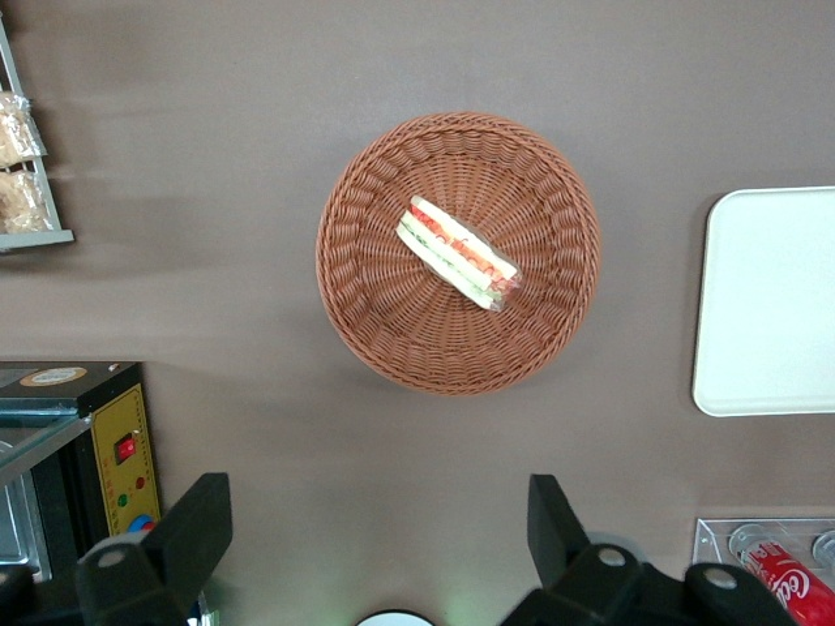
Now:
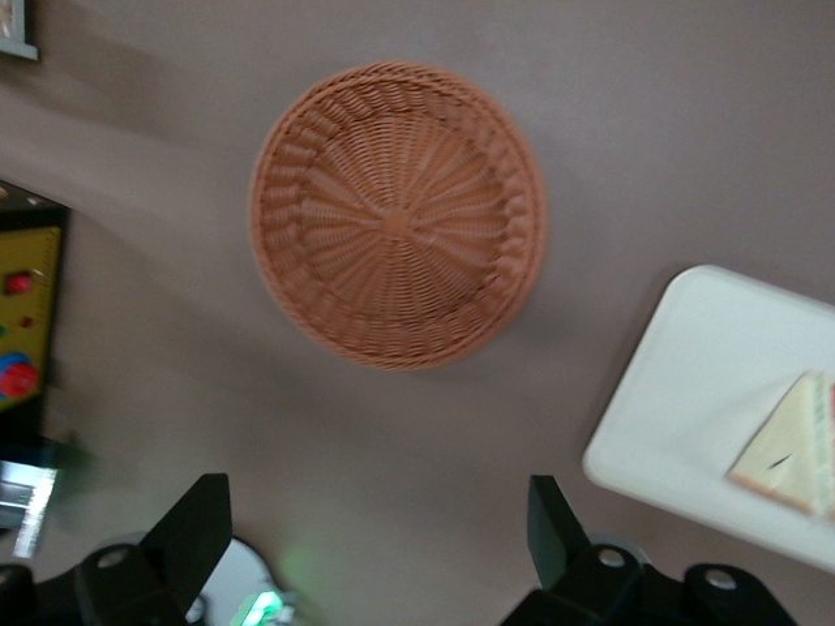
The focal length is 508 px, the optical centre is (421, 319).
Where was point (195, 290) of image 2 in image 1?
[283, 391]
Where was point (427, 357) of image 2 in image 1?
[529, 365]
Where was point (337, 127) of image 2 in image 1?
[371, 195]
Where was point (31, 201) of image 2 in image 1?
[111, 368]
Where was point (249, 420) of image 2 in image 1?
[374, 492]
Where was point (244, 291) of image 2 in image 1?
[330, 374]
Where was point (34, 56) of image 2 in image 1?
[70, 238]
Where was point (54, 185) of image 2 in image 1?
[119, 347]
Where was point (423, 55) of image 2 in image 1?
[424, 106]
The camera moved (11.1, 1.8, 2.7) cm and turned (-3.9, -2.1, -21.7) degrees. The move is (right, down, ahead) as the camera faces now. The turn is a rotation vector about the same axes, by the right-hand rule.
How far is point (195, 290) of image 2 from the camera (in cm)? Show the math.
Match in image 1: (283, 391)
Lens distortion: small
Without the rotation = (283, 391) rotated by (3.9, 2.1, 21.7) degrees = (293, 305)
Parallax in x = 293 - 195 = 98 px
Pixels from centre = 293 - 421 = -128 px
Depth = (focal length × move right - pixels from centre × move ahead) / parallax = (508 × 11.1 - (-128) × 2.7) / 98 = (5638.8 - (-345.6)) / 98 = 5984.4 / 98 = 61.1 cm
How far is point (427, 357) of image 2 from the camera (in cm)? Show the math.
Match in image 1: (529, 365)
Lens distortion: small
Without the rotation = (529, 365) rotated by (3.9, 2.1, 21.7) degrees = (529, 371)
Parallax in x = 529 - 427 = 102 px
Pixels from centre = 529 - 421 = 108 px
Depth = (focal length × move right - pixels from centre × move ahead) / parallax = (508 × 11.1 - 108 × 2.7) / 102 = (5638.8 - 291.6) / 102 = 5347.2 / 102 = 52.4 cm
